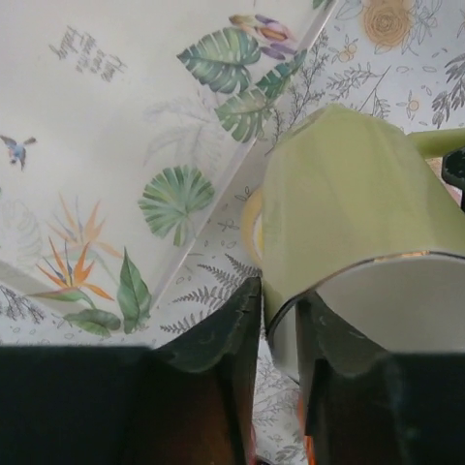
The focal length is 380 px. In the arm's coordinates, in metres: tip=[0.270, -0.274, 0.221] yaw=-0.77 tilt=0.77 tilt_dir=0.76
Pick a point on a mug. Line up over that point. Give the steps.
Mug: pixel (352, 222)
Where the gripper would land: (276, 285)
Offset right in the image ≈ 0.022 m
Offset up in the image ≈ 0.027 m
Image right, in the arm's axes = (cos(yaw), sin(yaw)) = (cos(-0.77), sin(-0.77)) = (0.718, -0.696)
Image up, in the arm's axes = (-sin(yaw), cos(yaw)) = (0.696, 0.718)
Move = offset right · image right + offset up · image up = 0.022 · (0.718, -0.696) + 0.027 · (0.696, 0.718) = (0.035, 0.004) m
New position = tip + move = (0.270, -0.274) + (0.035, 0.004) = (0.305, -0.270) m
Length of the move = √(0.035² + 0.004²) = 0.035 m
Lined up to begin with (within 0.02 m)? 0.035 ≥ 0.02, so no
